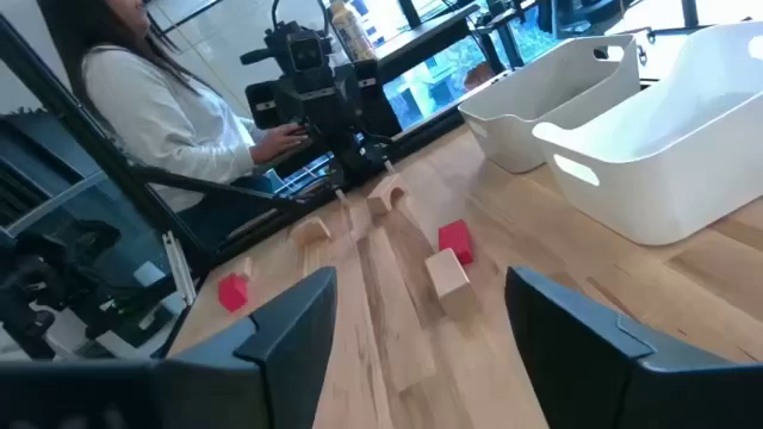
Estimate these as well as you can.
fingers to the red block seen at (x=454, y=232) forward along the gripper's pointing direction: 11.3 inches
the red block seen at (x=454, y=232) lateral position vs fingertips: 2.3 inches to the right
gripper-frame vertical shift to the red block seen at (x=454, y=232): 4.2 inches down
